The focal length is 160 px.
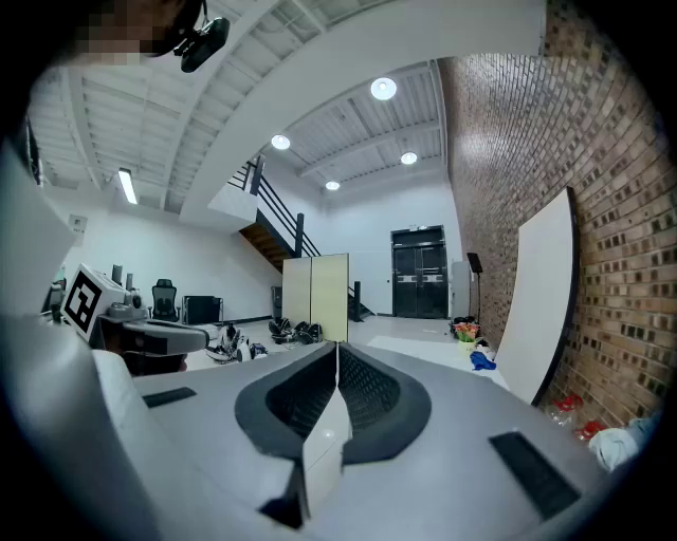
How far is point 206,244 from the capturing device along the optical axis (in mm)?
3360

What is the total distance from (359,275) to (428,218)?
11.405 ft

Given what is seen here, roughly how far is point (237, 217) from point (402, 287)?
5538 mm

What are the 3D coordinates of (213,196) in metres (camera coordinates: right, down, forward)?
(-1.988, -1.106, 2.021)

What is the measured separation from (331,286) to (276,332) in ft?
5.040

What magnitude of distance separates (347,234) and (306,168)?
10.851ft

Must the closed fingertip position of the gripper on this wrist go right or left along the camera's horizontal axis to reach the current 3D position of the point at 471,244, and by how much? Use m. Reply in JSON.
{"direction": "right", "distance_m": 3.416}

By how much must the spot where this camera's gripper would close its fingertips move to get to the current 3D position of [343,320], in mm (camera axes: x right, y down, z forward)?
(95, 1033, 2937)

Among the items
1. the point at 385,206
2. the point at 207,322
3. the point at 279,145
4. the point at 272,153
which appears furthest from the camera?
the point at 385,206

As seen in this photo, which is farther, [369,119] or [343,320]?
[369,119]

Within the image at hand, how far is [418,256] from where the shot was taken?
5479 mm

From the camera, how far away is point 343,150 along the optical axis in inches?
200.73

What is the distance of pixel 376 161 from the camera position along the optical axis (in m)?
5.710

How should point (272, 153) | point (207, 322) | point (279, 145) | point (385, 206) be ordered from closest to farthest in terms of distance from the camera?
point (207, 322) < point (279, 145) < point (272, 153) < point (385, 206)

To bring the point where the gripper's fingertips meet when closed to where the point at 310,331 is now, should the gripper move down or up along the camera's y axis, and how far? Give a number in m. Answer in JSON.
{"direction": "down", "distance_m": 1.300}

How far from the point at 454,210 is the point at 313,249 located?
17.524 ft

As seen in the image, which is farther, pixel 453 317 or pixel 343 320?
pixel 453 317

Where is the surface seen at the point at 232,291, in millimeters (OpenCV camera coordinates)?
(-2923, 698, 3876)

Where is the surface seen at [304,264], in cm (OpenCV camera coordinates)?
(-80.4, -2.5, 364.3)

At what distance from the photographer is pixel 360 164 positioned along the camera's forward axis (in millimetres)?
5929

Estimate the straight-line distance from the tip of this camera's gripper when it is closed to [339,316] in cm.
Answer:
313.8

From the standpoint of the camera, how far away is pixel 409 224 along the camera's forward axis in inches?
223.16

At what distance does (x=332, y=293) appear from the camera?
322.7 centimetres

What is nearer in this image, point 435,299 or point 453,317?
point 453,317

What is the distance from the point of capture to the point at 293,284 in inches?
146.90

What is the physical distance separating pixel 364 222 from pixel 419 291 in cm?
351.9

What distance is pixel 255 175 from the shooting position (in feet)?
10.836
